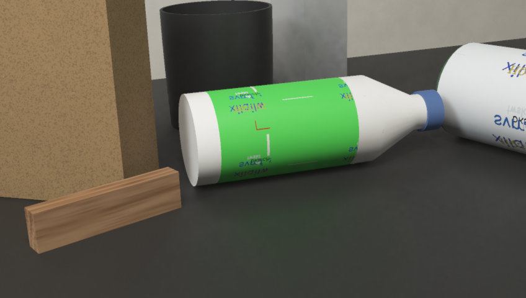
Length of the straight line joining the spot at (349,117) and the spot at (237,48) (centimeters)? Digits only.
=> 14
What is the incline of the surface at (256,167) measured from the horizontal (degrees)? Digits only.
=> 59
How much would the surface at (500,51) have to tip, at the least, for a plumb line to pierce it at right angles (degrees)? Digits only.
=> 13
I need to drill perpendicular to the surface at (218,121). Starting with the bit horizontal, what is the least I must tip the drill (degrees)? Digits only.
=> 36
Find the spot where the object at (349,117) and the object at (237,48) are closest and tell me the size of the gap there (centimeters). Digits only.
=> 7
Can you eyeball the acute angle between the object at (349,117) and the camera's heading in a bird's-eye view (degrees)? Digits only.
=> 73
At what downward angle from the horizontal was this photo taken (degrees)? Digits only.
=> 19
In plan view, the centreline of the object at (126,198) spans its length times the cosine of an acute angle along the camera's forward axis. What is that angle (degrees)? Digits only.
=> 51
